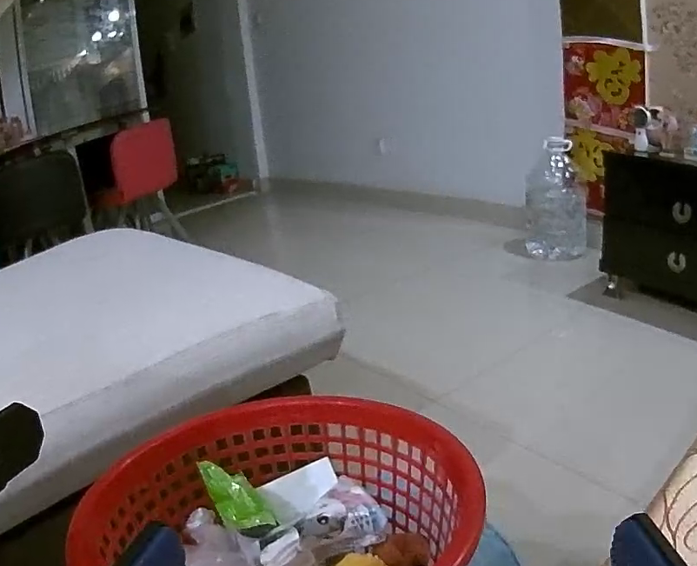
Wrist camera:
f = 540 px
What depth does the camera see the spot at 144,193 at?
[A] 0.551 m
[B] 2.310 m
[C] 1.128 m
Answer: B
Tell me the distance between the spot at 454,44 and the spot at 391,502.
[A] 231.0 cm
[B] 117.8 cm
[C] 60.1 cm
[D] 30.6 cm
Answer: A
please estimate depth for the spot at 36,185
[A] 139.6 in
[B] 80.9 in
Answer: B
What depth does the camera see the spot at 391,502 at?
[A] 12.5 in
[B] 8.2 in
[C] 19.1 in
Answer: A
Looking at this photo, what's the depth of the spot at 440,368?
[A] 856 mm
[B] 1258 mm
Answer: B
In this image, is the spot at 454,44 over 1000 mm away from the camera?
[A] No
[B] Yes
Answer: B
